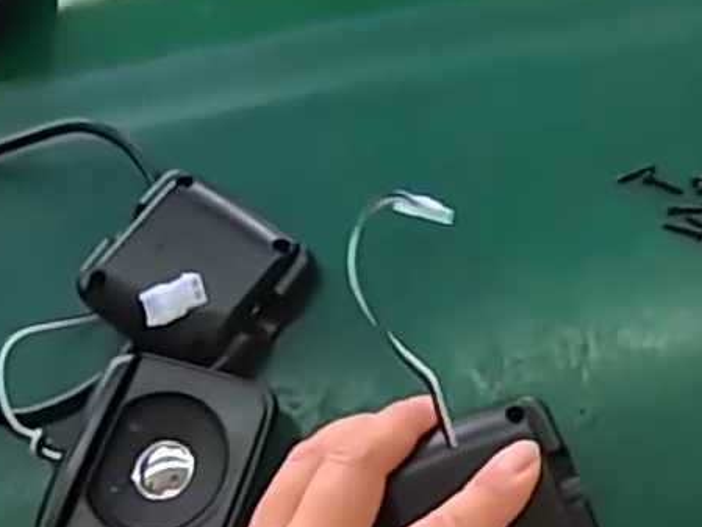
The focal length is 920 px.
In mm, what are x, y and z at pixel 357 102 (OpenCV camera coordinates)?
(5, -73, 421)

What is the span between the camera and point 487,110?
16.76 inches

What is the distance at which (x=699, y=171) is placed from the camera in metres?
0.36

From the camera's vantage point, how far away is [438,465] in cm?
30.2

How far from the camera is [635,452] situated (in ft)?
1.04

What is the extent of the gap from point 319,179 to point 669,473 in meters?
0.19

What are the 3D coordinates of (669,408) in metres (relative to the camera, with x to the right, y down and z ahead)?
(0.117, 0.053, 0.323)

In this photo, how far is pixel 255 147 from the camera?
404 mm

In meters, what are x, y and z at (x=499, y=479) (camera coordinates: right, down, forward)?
(0.047, 0.068, 0.285)

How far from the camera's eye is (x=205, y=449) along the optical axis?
33.2cm

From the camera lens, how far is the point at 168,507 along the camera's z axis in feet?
1.07

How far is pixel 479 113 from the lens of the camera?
0.43 metres

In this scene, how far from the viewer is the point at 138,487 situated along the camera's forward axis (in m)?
0.33
